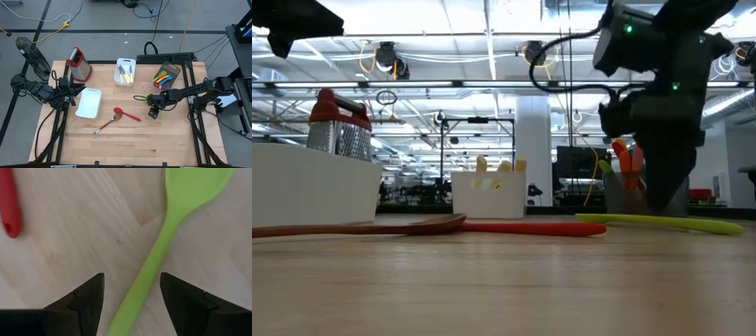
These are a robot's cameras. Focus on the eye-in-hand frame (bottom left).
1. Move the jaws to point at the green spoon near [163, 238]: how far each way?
Right: 2.5 centimetres; up: 2.6 centimetres.
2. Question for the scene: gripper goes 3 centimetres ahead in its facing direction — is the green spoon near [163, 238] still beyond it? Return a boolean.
False
